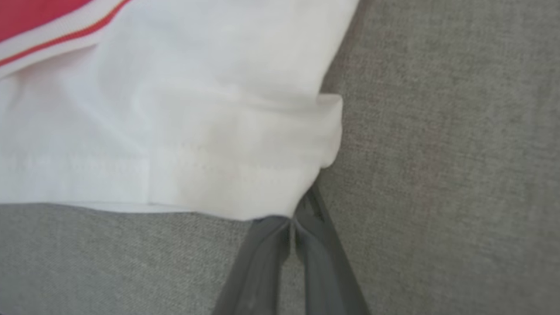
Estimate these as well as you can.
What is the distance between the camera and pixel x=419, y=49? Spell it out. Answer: Eighty-two millimetres
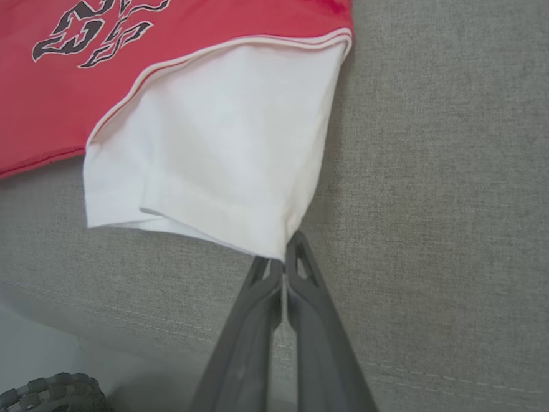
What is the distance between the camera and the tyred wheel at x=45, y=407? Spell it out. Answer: Three hundred eighty-one millimetres
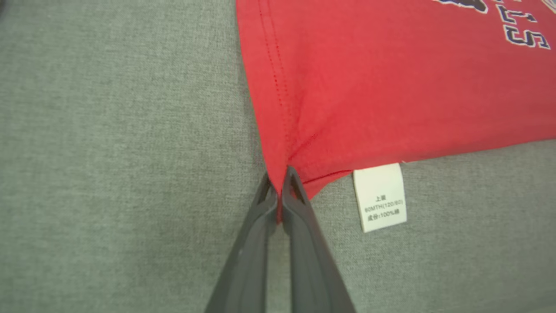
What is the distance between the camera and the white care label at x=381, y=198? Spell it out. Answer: One hundred four millimetres
